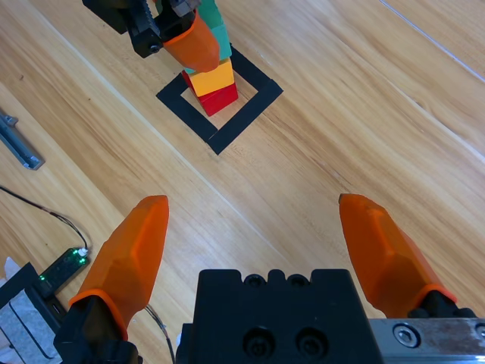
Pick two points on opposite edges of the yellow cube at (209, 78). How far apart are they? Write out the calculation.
Actual size ≈ 4.0 cm
Opposite edges: (192, 86), (233, 69)
Apparent size = √((233 − 192)² + (86 − 69)²) = 44 px
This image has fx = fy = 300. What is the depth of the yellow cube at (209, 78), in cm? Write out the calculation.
Distance = focal length × actual size ÷ apparent size = 300 × 4.0 ÷ 44 = 27.3 cm
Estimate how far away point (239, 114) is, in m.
0.330
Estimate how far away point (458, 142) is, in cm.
30.9
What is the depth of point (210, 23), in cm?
20.9
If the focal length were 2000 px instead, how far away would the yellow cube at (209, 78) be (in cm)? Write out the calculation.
Distance = focal length × actual size ÷ apparent size = 2000 × 4.0 ÷ 44 = 181.8 cm
